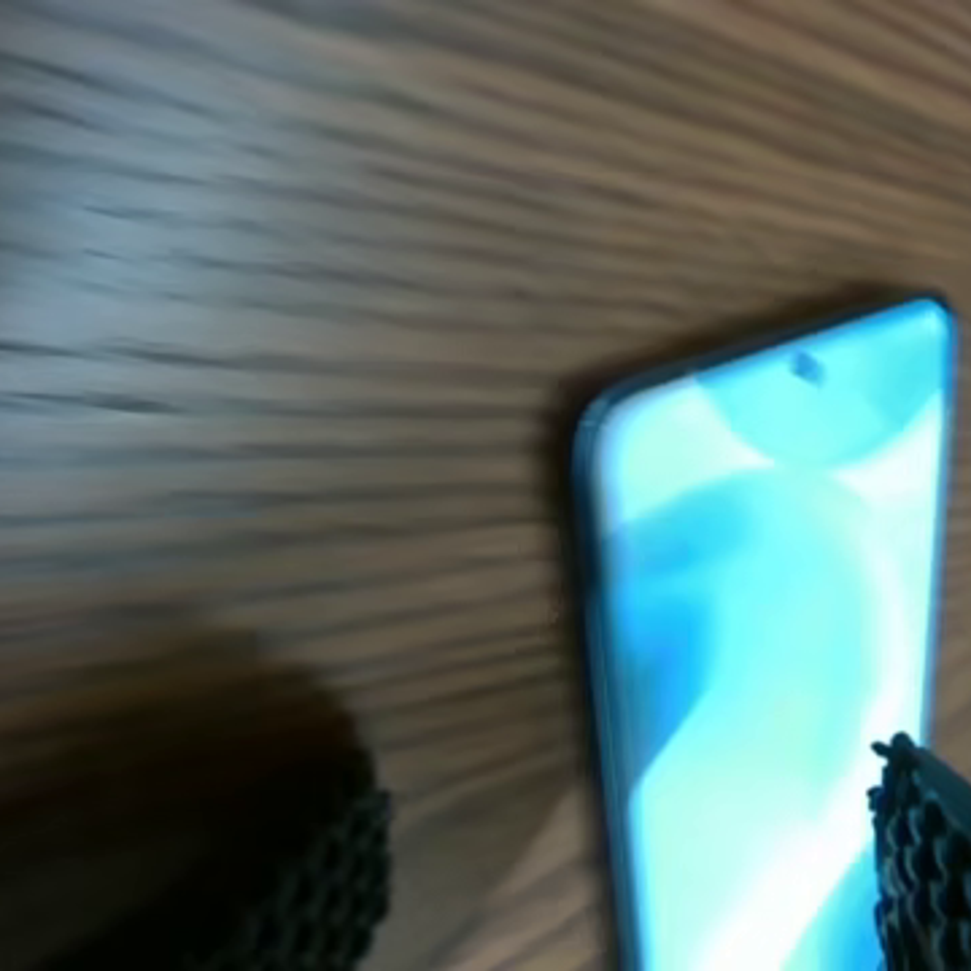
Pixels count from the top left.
The in-plane displacement between the gripper axis and the phone at (759, 454) amounts to 2.1 centimetres right and 2.6 centimetres up.
